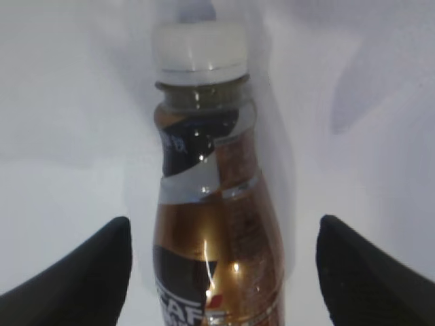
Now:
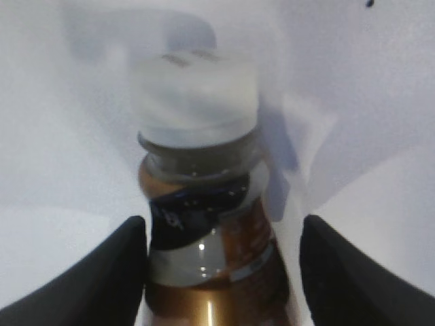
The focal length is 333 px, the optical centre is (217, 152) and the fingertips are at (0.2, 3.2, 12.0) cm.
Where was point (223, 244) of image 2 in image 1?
[217, 166]
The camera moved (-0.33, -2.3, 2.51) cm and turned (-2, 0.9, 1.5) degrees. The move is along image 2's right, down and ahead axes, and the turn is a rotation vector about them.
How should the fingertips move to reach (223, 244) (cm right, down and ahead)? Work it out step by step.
Match in image 1: (217, 166)
Lens distortion: small
Corrected for the turn = (217, 166) rotated by (2, -0.9, -1.5) degrees = (212, 154)
Parallax in y = 154 - 244 = -90 px
Pixels from centre = 154 - 152 = 2 px
Depth = (focal length * move down - pixels from centre * move ahead) / parallax = (333 * (-2.3) - 2 * 2.51) / (-90) = (-765.9 - 5.02) / (-90) = -770.92 / (-90) = 8.6 cm
Right of the camera = (x - centre x) * depth / focal length = (223 - 217) * 8.6 / 333 = 0.2 cm
Down from the camera = (y - centre y) * depth / focal length = (244 - 152) * 8.6 / 333 = 2.4 cm
From the fingertips = (right, down, depth) - fingertips = (0.2, 2.4, 8.6) - (0.2, 3.2, 12.0) = (0.0, -0.8, -3.4) cm
Between the fingers? no
